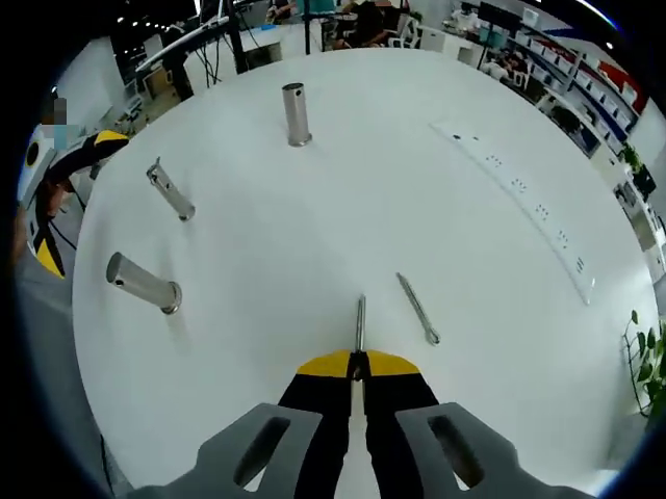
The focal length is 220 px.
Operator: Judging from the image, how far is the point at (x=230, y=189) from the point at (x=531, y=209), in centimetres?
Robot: 33.2 centimeters
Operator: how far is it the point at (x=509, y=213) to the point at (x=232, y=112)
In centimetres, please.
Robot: 39.8 centimeters
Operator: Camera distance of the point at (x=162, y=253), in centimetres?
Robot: 15.4 centimeters
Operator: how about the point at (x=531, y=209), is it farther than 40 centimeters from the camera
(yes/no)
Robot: No
